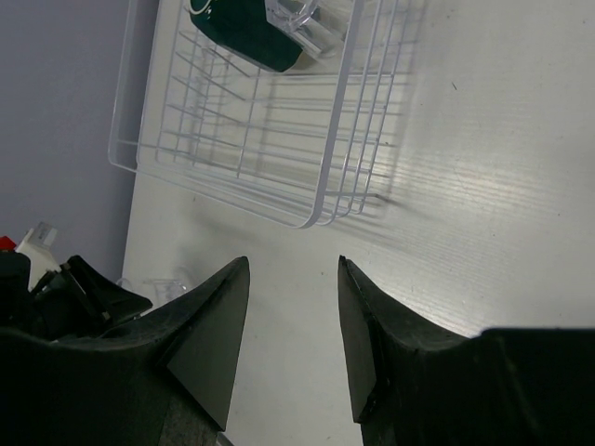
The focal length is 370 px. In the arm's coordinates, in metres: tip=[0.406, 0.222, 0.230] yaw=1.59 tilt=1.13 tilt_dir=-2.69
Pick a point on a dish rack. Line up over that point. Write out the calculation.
Dish rack: at (280, 146)
Where the gripper would land: (469, 258)
Error right in the image: about -0.223 m
Error up in the image: about 0.139 m
Image right, in the arm's axes = (cos(yaw), sin(yaw)) = (cos(1.59), sin(1.59)) = (-0.019, 1.000)
Image up, in the arm's axes = (-sin(yaw), cos(yaw)) = (-1.000, -0.019)
Move = error right * image right + error up * image up = -0.223 * (-0.019, 1.000) + 0.139 * (-1.000, -0.019) = (-0.135, -0.226) m
New position = tip + move = (0.406, 0.222) + (-0.135, -0.226) = (0.271, -0.004) m
Distance to move = sqrt((-0.135)^2 + (-0.226)^2) = 0.263 m
Lined up before moving (within 0.02 m)? 0.263 >= 0.02, so no
